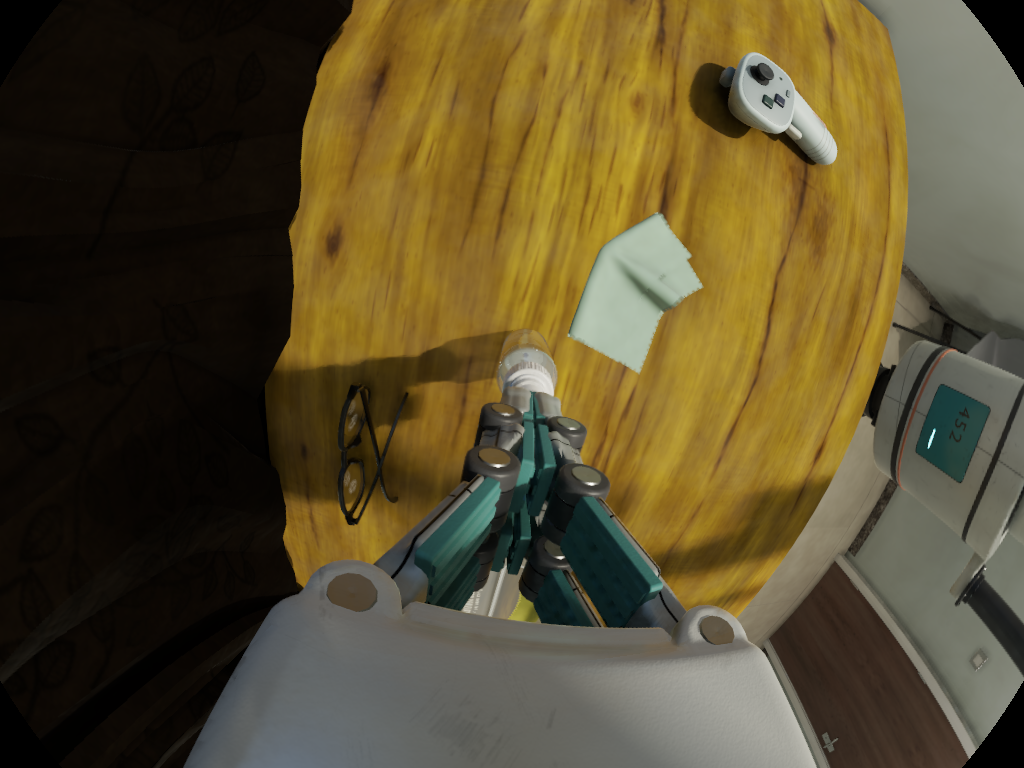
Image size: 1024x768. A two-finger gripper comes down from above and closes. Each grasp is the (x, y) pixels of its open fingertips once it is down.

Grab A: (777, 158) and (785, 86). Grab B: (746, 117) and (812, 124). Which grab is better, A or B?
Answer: A

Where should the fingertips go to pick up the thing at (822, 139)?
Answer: [[769, 77], [800, 155]]

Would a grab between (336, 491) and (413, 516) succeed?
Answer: No

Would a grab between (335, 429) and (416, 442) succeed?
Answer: Yes

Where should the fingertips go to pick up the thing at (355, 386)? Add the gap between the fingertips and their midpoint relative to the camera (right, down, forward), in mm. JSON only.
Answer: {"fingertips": [[328, 445], [419, 459]], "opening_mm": 86, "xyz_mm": [-120, 59, 286]}

